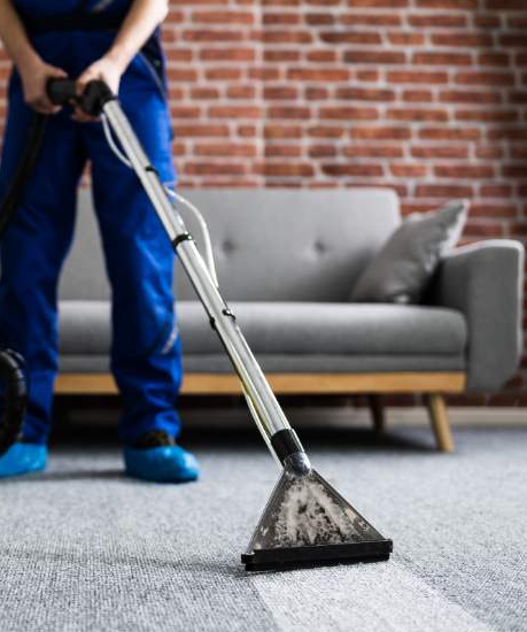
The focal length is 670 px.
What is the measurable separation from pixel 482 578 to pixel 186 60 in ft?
7.94

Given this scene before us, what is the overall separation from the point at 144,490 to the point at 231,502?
19 centimetres

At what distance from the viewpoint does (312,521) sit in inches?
29.3

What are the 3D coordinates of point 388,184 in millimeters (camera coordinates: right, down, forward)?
(505, -531, 2711)

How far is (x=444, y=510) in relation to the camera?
105 centimetres

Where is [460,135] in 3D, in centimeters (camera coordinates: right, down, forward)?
(80, -73, 273)

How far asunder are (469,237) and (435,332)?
1.05 m

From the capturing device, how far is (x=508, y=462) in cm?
158

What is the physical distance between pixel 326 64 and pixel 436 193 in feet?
2.26

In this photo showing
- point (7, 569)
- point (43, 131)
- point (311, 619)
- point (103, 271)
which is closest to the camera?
point (311, 619)

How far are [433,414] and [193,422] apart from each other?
1.03 meters

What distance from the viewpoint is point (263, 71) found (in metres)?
2.71

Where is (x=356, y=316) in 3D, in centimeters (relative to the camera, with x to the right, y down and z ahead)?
(25, 0, 178)

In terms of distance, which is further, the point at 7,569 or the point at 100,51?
the point at 100,51

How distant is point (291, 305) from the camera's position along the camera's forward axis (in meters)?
1.84

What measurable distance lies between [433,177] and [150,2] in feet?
5.35

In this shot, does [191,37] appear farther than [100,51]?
Yes

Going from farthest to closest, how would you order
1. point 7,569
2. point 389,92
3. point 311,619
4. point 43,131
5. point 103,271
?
point 389,92
point 103,271
point 43,131
point 7,569
point 311,619

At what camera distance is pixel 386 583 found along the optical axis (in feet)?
2.28

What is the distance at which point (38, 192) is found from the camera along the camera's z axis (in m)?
1.42

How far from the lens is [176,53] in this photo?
2.68 metres

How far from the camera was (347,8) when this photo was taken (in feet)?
8.99

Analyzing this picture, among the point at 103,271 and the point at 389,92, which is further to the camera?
the point at 389,92
